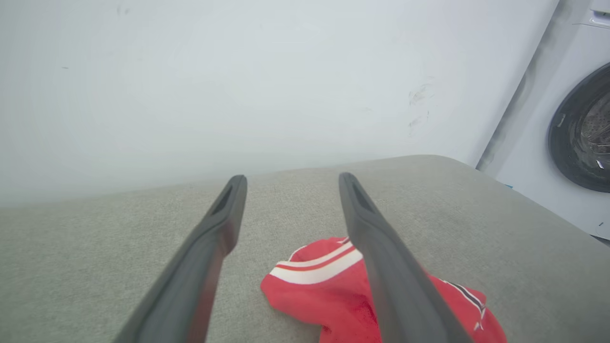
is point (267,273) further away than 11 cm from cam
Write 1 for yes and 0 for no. 1
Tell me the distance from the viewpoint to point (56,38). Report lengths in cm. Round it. Roughly 35 cm
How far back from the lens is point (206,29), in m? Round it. Roughly 0.43 m
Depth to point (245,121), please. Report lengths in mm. Roughly 541 mm
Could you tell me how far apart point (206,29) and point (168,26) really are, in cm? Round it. Roughly 6 cm
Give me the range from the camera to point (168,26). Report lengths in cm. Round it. Roughly 41 cm
